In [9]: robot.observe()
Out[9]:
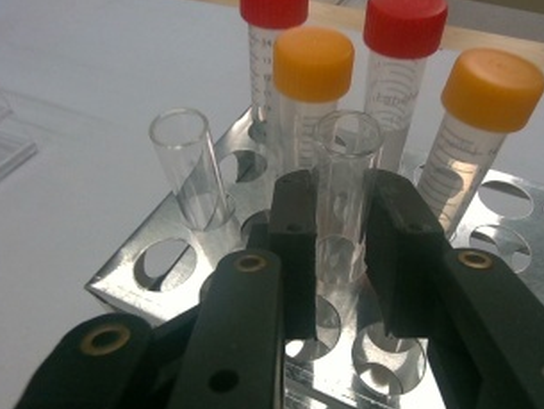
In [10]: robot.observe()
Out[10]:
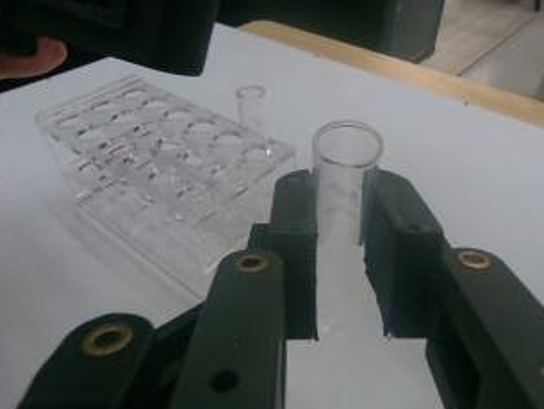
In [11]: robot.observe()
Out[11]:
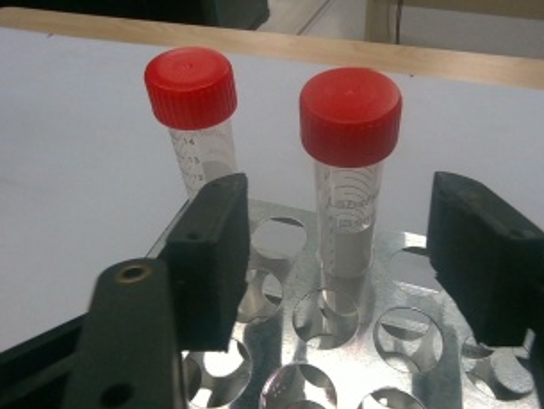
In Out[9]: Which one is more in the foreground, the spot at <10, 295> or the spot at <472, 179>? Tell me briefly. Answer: That's the spot at <472, 179>.
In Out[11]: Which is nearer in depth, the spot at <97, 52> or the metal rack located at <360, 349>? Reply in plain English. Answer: The metal rack located at <360, 349>, by the look of it.
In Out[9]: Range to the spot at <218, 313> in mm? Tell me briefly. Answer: Somewhere near 62 mm.
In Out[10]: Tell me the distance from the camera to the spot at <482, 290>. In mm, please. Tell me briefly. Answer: Depth: 62 mm.
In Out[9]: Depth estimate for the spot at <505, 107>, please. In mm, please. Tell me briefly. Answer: That's 80 mm.
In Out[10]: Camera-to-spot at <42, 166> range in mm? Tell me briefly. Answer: Close to 349 mm.
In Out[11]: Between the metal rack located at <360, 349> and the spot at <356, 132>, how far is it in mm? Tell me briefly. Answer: Somewhere around 59 mm.
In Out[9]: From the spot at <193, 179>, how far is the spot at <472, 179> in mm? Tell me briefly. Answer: Close to 77 mm.
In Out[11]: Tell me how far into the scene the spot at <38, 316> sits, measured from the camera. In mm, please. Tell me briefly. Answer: Estimated at 208 mm.
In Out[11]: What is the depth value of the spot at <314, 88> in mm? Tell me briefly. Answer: 80 mm.
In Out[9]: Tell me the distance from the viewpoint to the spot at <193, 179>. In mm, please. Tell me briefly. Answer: Roughly 111 mm.
